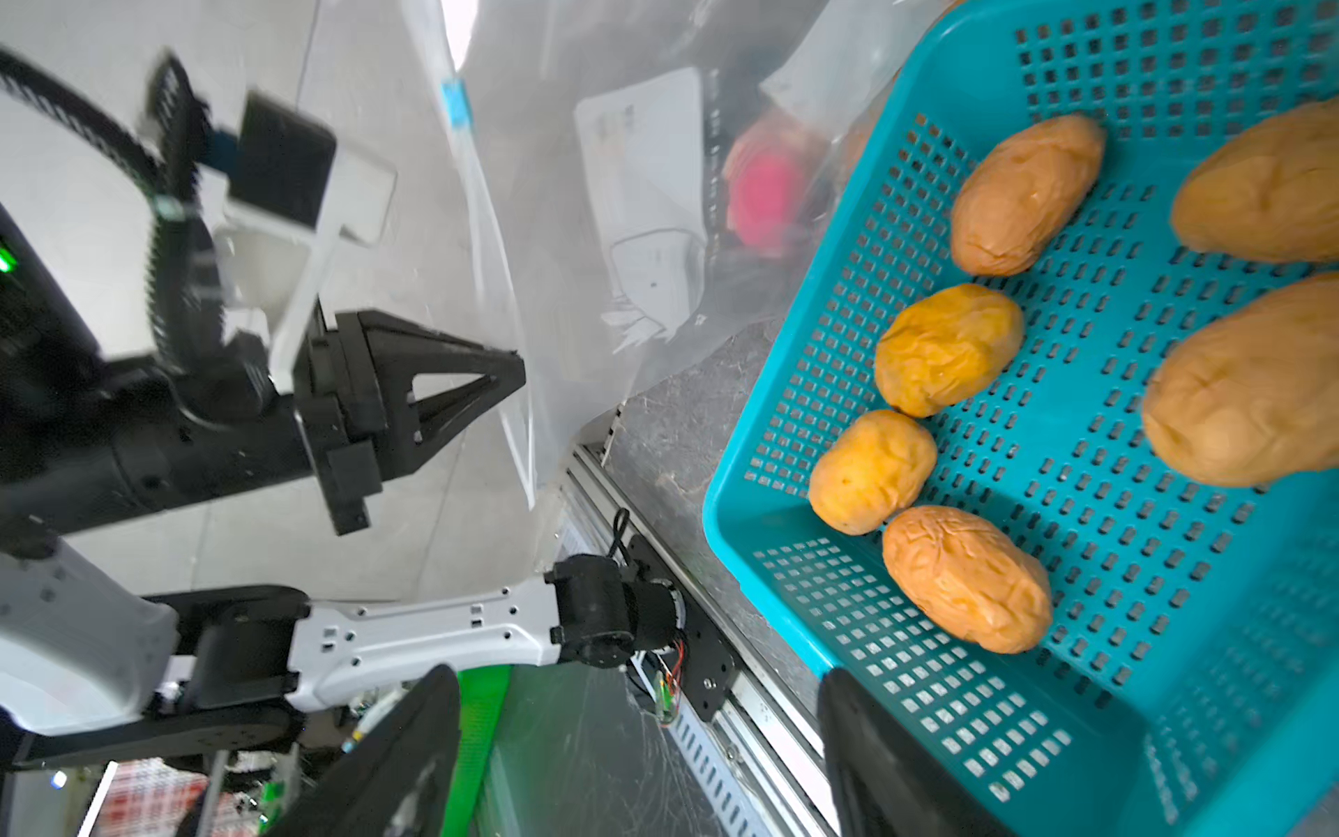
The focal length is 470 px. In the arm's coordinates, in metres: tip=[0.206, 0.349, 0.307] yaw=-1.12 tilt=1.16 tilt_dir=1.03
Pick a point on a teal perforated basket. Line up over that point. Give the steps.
Teal perforated basket: at (1160, 725)
Where the gripper would land: (648, 686)
Gap right in the image ≈ 0.035 m
Gap up in the image ≈ -0.025 m
Image right, in the arm's axes = (cos(yaw), sin(yaw)) = (cos(-1.12), sin(-1.12)) = (0.436, -0.900)
Image up, in the arm's axes = (-sin(yaw), cos(yaw)) = (0.900, 0.436)
Move = gap right * image right + gap up * image up = 0.035 * (0.436, -0.900) + (-0.025) * (0.900, 0.436) = (-0.007, -0.042) m
Target = tip + move = (0.206, 0.349) + (-0.007, -0.042) = (0.199, 0.307) m
Length of the move = sqrt((-0.007)^2 + (-0.042)^2) = 0.043 m
Lined up before the move (within 0.02 m)? 0.043 >= 0.02, so no
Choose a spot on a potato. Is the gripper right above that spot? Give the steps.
Potato: at (973, 582)
Where the gripper would land: (648, 686)
Gap right in the image ≈ -0.013 m (as if seen from straight overhead; perspective puts the point's pixel right of the landing spot)
Gap up in the image ≈ 0.035 m
Image right, in the arm's axes = (cos(yaw), sin(yaw)) = (cos(-1.12), sin(-1.12)) = (0.436, -0.900)
Image up, in the arm's axes = (-sin(yaw), cos(yaw)) = (0.900, 0.436)
Move = gap right * image right + gap up * image up = -0.013 * (0.436, -0.900) + 0.035 * (0.900, 0.436) = (0.026, 0.027) m
Target = tip + move = (0.206, 0.349) + (0.026, 0.027) = (0.232, 0.376) m
Length of the move = sqrt(0.026^2 + 0.027^2) = 0.037 m
Lined up (within 0.02 m)? 0.037 >= 0.02, so no
